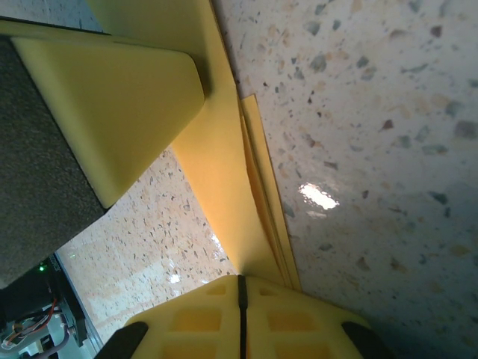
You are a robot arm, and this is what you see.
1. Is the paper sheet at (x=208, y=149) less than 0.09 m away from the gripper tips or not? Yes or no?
Yes.
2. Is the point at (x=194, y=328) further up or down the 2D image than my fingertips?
Down.
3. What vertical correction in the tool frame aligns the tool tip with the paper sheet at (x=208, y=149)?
Up: 0.041 m.
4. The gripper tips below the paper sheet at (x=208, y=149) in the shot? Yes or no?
Yes.
